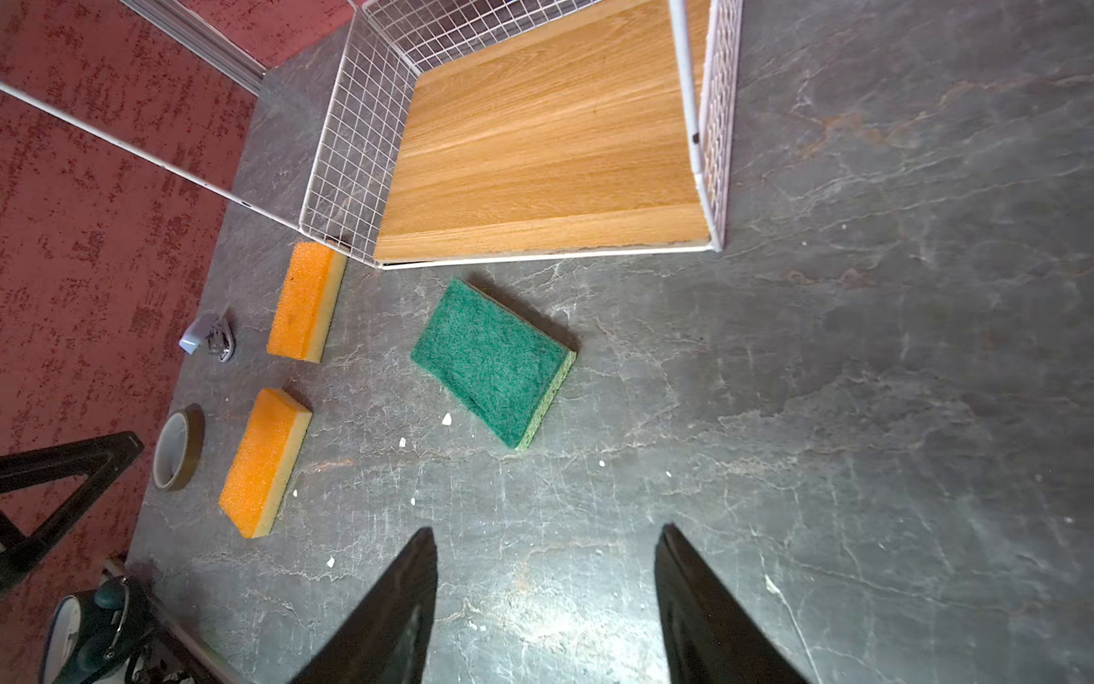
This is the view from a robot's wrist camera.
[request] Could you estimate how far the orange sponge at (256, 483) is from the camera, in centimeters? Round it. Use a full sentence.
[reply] The depth of the orange sponge at (256, 483) is 36 centimeters.
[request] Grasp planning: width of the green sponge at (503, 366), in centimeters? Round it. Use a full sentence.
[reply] The real-world width of the green sponge at (503, 366) is close to 7 centimeters.
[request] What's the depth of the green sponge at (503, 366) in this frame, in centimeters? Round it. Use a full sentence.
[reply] Looking through the camera, the green sponge at (503, 366) is about 25 centimeters away.
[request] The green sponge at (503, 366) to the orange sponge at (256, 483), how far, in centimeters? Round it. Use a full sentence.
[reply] The vector from the green sponge at (503, 366) to the orange sponge at (256, 483) has a length of 29 centimeters.
